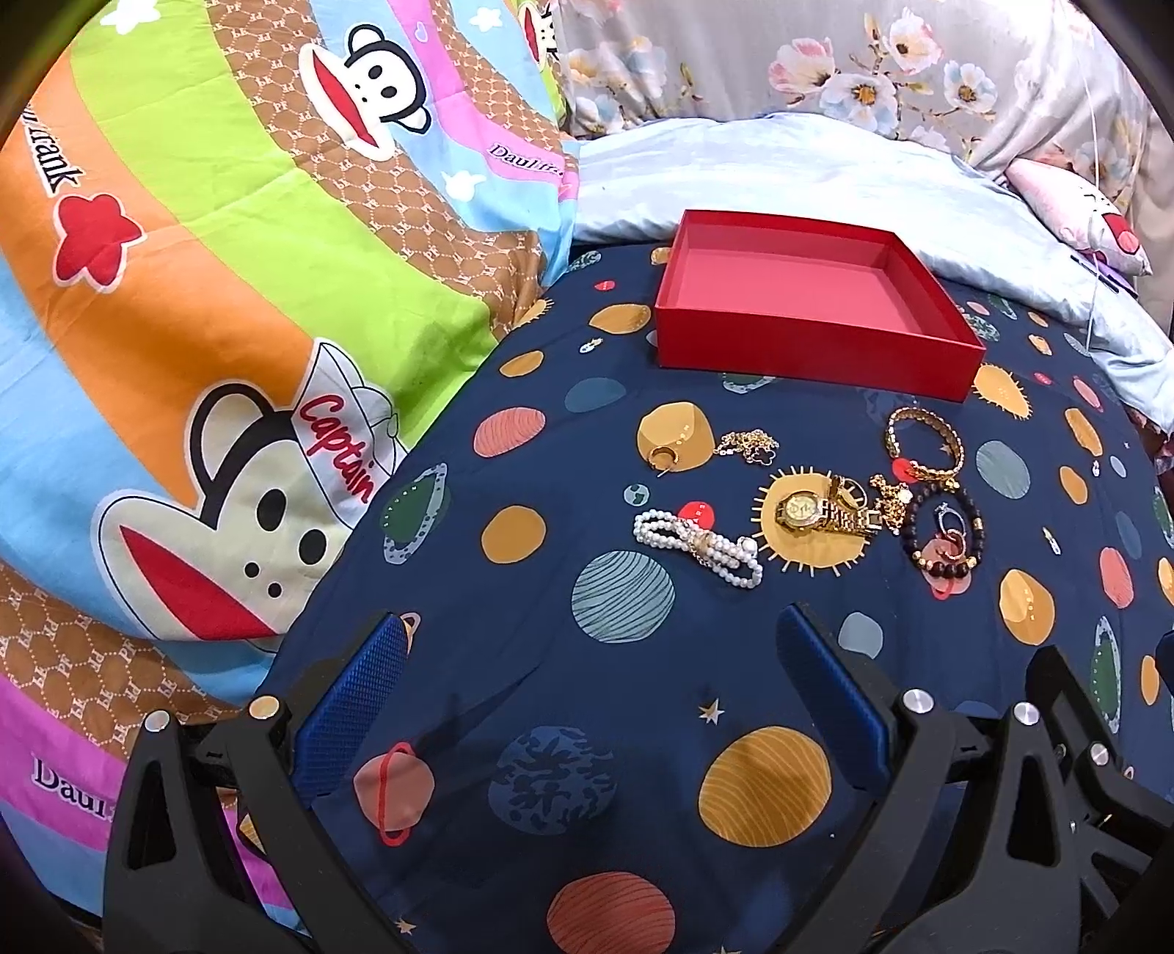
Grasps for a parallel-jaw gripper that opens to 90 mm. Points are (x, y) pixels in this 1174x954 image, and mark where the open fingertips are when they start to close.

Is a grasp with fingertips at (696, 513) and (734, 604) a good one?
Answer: No

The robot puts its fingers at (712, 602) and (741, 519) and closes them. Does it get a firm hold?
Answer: Yes

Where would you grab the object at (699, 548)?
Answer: [[688, 578], [725, 517]]

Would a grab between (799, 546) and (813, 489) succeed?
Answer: Yes

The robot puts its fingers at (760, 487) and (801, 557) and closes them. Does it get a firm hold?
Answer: No

